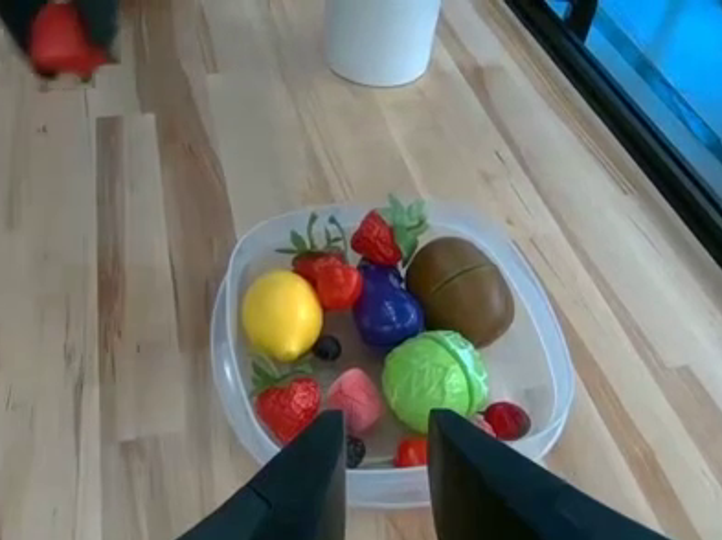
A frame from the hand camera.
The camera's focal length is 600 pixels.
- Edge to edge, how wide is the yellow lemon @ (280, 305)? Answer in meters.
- 0.046 meters
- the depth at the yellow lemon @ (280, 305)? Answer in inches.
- 12.0 inches
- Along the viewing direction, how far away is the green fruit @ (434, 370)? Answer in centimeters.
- 29.0 centimeters
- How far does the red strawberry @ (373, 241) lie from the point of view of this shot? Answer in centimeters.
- 33.2 centimeters
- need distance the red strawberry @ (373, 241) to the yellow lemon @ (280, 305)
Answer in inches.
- 2.6 inches
